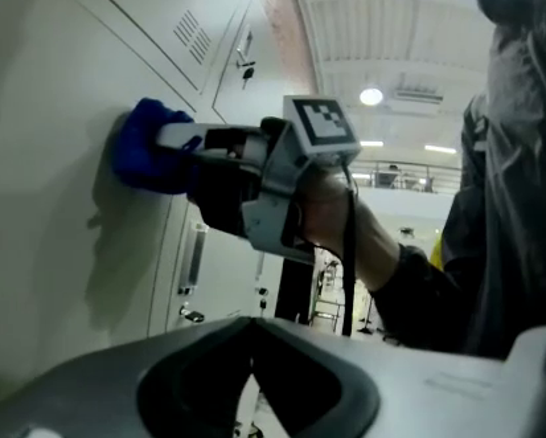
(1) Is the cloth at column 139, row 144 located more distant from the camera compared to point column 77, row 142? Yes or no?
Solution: Yes
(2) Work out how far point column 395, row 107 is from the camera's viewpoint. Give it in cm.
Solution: Maybe 376.5 cm.
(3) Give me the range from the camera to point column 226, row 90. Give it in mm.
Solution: That's 287 mm.
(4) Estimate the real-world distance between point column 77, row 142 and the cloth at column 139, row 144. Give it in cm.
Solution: About 5.2 cm apart.
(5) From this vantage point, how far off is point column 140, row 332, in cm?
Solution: That's 17.9 cm.
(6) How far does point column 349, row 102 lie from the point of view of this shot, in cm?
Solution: Depth: 397.9 cm.
